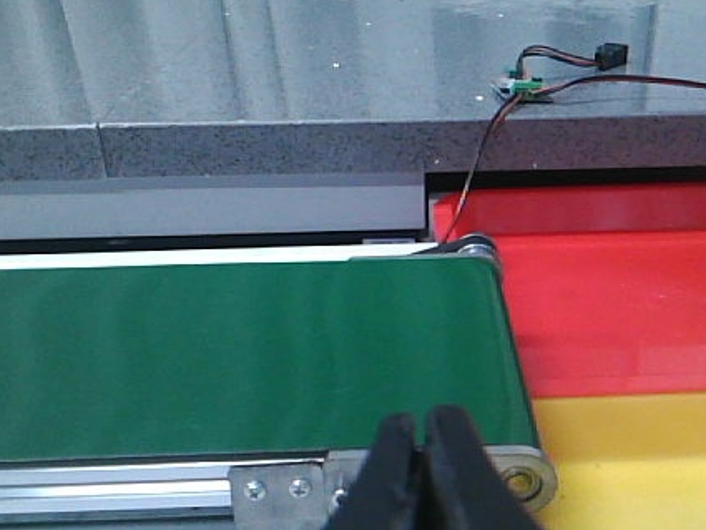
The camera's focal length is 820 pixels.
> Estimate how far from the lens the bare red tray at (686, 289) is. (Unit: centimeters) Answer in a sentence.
The camera sees the bare red tray at (686, 289) at a depth of 50.9cm.
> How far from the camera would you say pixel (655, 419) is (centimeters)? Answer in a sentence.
Looking through the camera, pixel (655, 419) is about 37.0cm away.
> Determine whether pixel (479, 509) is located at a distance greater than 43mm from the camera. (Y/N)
Y
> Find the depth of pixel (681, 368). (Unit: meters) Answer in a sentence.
Looking through the camera, pixel (681, 368) is about 0.436m away.
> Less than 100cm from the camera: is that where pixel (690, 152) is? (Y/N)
Y
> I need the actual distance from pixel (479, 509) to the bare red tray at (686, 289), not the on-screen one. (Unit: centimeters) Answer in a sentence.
The straight-line distance between pixel (479, 509) and the bare red tray at (686, 289) is 46.9cm.
